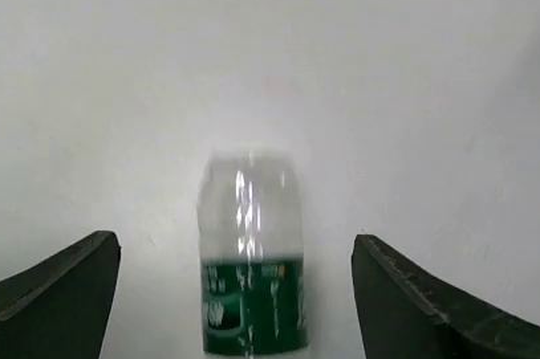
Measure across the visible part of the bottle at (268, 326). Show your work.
Real size ≈ 5.9 cm
Endpoints: (204, 331), (305, 324)
Size in pixels = √((305 − 204)² + (331 − 324)²) = 101 px
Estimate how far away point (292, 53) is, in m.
0.378
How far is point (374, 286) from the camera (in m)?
0.124
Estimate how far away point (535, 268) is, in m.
0.340
